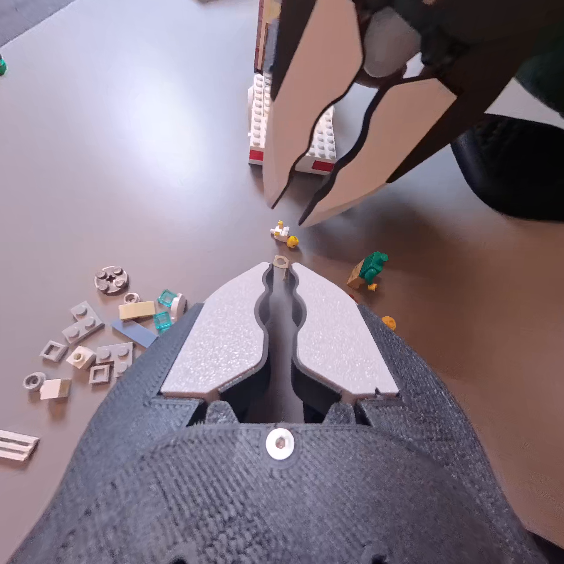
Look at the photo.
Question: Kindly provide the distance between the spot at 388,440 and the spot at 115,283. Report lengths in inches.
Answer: ~5.7 in

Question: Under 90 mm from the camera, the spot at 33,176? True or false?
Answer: False

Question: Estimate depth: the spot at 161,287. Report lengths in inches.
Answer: ~5.5 in

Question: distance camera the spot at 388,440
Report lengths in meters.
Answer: ~0.051 m

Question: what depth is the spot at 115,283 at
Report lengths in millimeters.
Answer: ~132 mm

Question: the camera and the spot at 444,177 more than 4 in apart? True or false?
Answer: True

